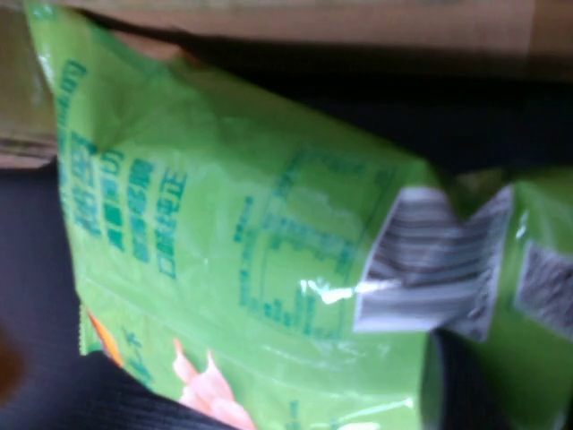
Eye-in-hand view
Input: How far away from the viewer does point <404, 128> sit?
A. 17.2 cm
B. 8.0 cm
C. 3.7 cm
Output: A.
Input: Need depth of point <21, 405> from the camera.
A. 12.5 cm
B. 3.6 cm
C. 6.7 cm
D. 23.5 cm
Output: D.
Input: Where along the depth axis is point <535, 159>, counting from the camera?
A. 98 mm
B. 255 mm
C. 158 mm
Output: C.
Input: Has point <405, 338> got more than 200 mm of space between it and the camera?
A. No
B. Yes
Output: A.
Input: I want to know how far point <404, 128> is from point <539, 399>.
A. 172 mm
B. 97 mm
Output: B.
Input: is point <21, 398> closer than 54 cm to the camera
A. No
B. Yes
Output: B.
